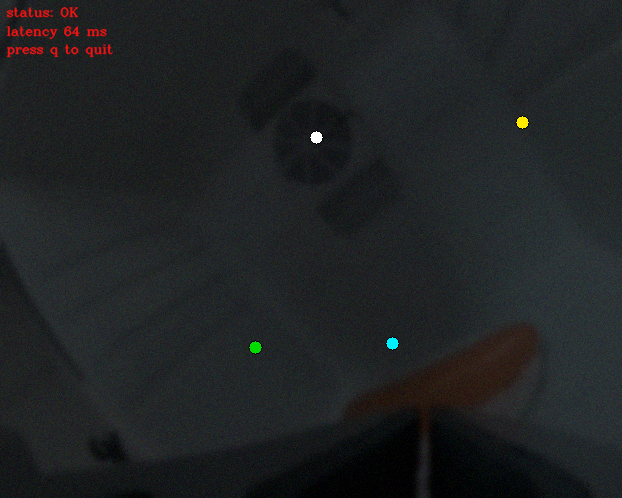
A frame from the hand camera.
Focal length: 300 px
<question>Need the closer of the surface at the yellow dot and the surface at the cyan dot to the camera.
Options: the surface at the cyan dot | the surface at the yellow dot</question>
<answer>the surface at the yellow dot</answer>
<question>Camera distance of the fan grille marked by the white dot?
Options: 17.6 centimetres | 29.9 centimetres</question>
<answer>29.9 centimetres</answer>
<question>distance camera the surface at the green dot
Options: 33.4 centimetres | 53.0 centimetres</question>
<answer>33.4 centimetres</answer>
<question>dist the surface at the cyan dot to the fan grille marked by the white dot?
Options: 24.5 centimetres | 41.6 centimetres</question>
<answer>24.5 centimetres</answer>
